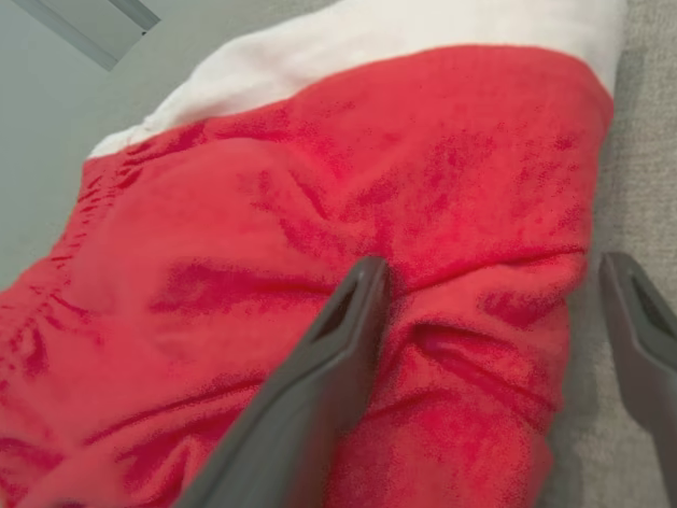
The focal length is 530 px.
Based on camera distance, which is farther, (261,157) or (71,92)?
(71,92)

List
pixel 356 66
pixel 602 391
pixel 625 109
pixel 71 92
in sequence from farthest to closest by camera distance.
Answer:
pixel 71 92
pixel 356 66
pixel 625 109
pixel 602 391

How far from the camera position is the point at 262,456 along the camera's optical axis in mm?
73

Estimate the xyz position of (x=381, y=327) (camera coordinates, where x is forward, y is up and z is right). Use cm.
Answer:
(10.1, -1.4, 0.8)

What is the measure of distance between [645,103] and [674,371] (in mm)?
77

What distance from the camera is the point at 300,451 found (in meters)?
0.074

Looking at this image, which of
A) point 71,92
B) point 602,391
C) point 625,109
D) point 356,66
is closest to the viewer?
point 602,391

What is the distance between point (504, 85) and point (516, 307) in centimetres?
4.9

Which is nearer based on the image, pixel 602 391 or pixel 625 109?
pixel 602 391

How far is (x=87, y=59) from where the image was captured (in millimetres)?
958

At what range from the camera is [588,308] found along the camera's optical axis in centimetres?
10.3

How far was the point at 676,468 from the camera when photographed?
6.4 cm

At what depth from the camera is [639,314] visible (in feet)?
0.258

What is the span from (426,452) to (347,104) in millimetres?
85

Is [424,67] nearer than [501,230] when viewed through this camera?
No

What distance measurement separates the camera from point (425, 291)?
0.345ft

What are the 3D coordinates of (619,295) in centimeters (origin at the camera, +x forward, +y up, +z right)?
(8.4, -0.8, 4.8)

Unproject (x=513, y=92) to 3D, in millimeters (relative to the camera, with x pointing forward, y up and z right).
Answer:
(107, 35, 37)

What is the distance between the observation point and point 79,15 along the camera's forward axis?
37.32 inches

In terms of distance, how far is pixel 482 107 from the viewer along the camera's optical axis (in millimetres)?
110

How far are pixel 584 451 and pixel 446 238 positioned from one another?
4.8cm
